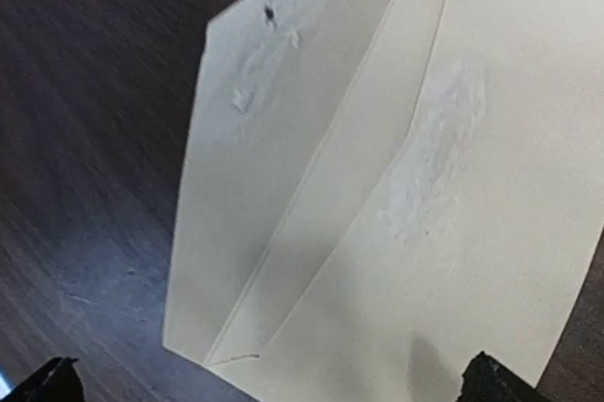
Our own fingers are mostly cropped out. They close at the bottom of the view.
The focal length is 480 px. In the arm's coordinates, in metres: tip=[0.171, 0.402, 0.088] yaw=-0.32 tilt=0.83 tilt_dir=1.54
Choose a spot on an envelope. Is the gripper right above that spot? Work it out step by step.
Envelope: pixel (415, 102)
Going straight down, the gripper lands at: (331, 362)
Gap right in the picture ≈ 0.038 m
Gap up in the picture ≈ 0.093 m
Picture right, in the arm's axes = (cos(yaw), sin(yaw)) = (cos(-0.32), sin(-0.32)) = (0.949, -0.315)
Picture up, in the arm's axes = (-sin(yaw), cos(yaw)) = (0.315, 0.949)
Move = gap right × picture right + gap up × picture up = 0.038 × (0.949, -0.315) + 0.093 × (0.315, 0.949) = (0.065, 0.076) m
Goal = tip + move = (0.171, 0.402) + (0.065, 0.076) = (0.236, 0.478) m
Length of the move = √(0.065² + 0.076²) = 0.100 m
Lined up (within 0.02 m)? 0.100 ≥ 0.02, so no
